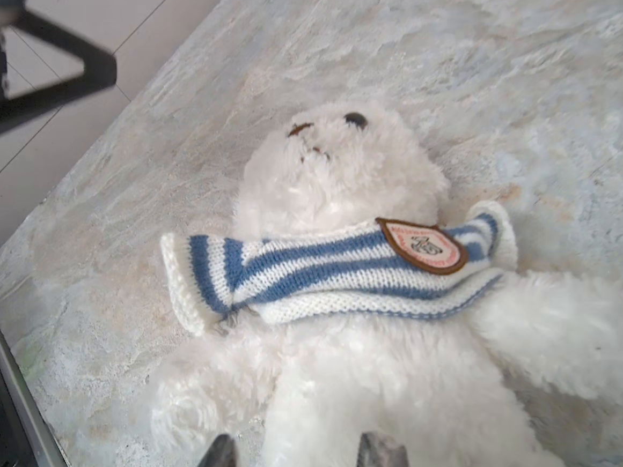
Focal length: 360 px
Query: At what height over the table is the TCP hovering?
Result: 4.9 inches
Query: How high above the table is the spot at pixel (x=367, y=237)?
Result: 3.7 inches
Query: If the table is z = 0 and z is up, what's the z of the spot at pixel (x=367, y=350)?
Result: 3.5 inches
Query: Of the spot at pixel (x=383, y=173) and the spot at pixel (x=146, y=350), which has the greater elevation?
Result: the spot at pixel (x=383, y=173)
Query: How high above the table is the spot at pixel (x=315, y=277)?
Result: 3.9 inches
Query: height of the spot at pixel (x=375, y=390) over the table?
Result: 3.5 inches
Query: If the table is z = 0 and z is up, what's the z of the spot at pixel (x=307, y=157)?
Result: 4.1 inches
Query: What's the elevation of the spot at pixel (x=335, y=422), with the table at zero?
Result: 3.8 inches
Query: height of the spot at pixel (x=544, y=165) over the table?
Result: 0.0 inches
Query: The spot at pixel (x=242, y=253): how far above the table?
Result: 4.2 inches
